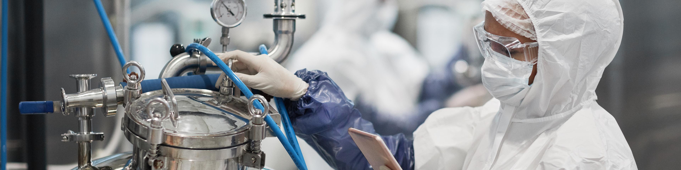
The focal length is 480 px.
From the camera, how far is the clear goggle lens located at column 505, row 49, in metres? That's 0.939 metres.
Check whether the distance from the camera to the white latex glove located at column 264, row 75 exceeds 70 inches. no
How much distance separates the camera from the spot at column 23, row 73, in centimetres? Roughly 139.7 centimetres.
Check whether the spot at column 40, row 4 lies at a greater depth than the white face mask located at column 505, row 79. yes
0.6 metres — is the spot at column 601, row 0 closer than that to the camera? no
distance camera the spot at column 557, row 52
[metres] Its depth is about 0.884 metres.
